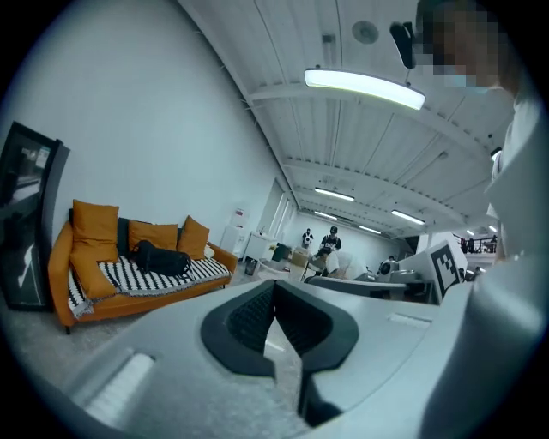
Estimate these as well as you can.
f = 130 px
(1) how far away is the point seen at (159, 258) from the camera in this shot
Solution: Roughly 0.82 m.
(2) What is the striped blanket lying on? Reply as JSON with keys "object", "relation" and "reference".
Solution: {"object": "striped blanket", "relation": "on", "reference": "sofa"}
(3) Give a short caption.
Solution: Gripper view of a bright workspace with a lounge area
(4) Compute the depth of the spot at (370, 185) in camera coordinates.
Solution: Roughly 2.90 m.
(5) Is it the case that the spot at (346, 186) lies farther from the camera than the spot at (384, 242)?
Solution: No.
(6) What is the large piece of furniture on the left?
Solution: an orange sofa
